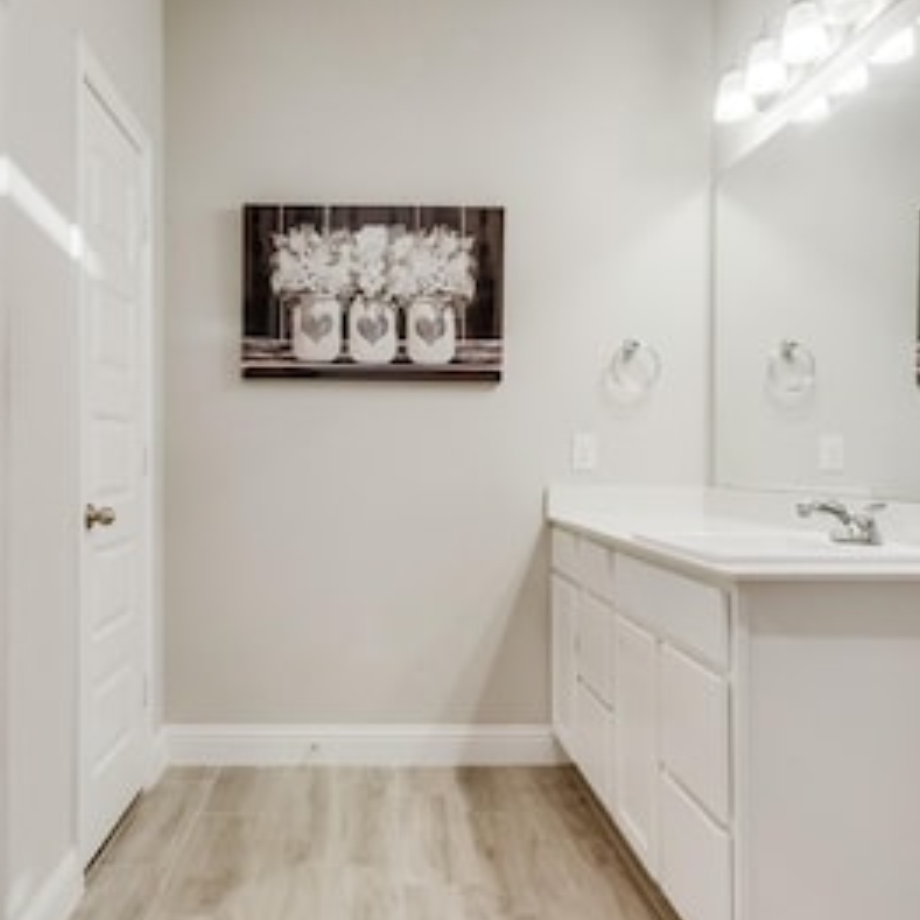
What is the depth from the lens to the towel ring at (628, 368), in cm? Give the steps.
Edges: (631, 338), (631, 405)
Physical size across the view ≈ 22.4 cm
Size in the image = 405 - 338 = 67 px
Focal length ≈ 980 px
Distance from the camera = focal length * physical size / size in the image = 980 * 22.4 / 67 = 327.6 cm
